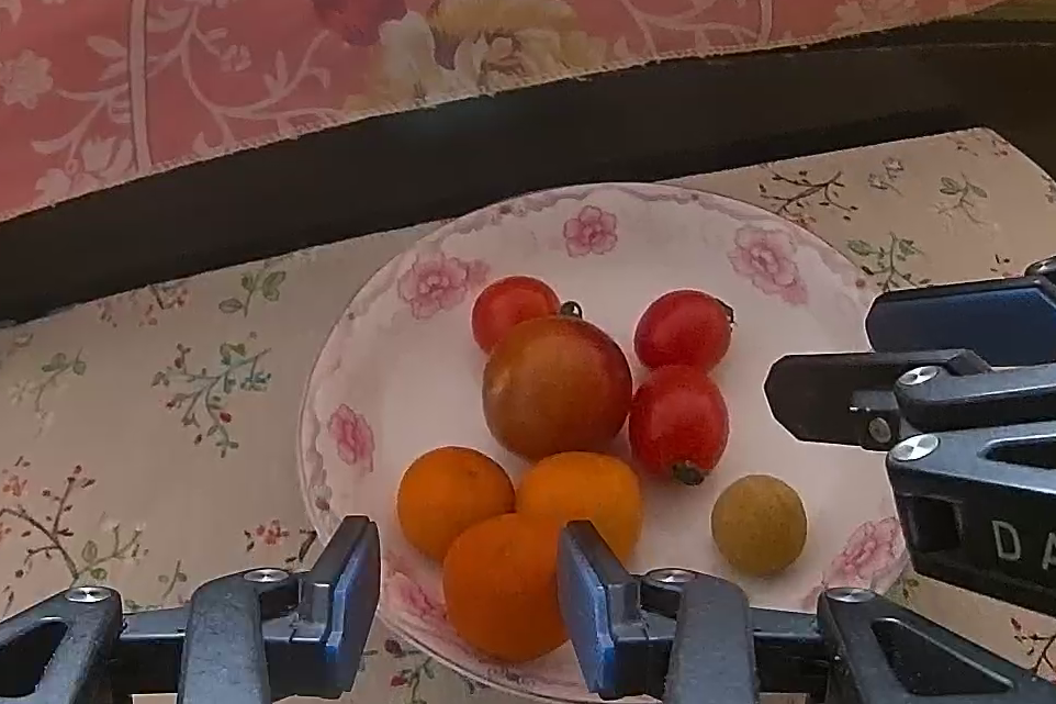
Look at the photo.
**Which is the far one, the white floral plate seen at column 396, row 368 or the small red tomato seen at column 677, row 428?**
white floral plate

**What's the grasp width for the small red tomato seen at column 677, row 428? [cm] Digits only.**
2.8

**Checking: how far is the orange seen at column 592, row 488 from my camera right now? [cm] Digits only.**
20.5

